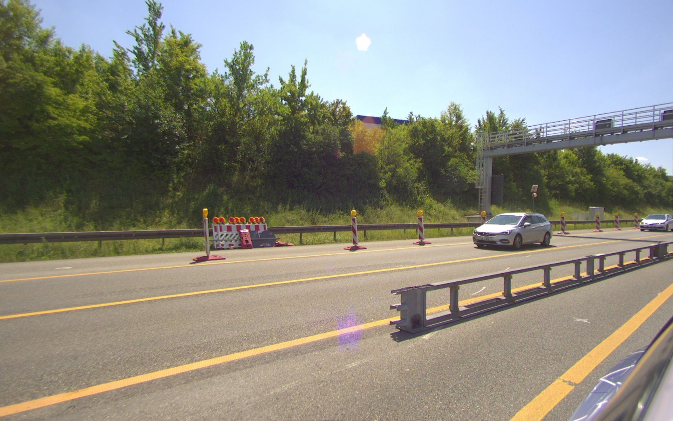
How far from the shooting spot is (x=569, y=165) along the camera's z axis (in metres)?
48.5

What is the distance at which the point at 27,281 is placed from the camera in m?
7.15

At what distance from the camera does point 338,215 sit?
2176cm

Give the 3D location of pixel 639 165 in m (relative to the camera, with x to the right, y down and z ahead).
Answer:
(61.52, -7.89, 69.62)

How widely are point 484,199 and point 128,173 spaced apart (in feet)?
86.2

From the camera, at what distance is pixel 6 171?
1563 centimetres

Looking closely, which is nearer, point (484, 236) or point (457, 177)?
point (484, 236)

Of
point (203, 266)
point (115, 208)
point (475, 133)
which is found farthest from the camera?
point (475, 133)

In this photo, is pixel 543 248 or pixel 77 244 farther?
pixel 543 248

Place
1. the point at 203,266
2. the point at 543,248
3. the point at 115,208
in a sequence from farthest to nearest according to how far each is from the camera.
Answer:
the point at 115,208 → the point at 543,248 → the point at 203,266

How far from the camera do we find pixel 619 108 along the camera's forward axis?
22.1m

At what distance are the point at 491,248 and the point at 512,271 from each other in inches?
228

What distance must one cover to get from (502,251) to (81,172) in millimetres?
19539

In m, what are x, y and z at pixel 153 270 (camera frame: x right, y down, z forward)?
(-4.40, 1.51, 8.58)

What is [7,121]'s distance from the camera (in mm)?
15067

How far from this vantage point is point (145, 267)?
29.3 ft

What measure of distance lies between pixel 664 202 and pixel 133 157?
91.8 metres

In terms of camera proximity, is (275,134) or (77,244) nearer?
(77,244)

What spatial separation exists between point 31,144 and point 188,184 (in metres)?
6.93

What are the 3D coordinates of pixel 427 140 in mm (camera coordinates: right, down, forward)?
(9645, -6347, 35046)

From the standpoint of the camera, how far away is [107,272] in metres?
8.29

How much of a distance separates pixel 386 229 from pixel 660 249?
11.7 meters

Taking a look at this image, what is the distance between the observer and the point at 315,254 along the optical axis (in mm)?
11907
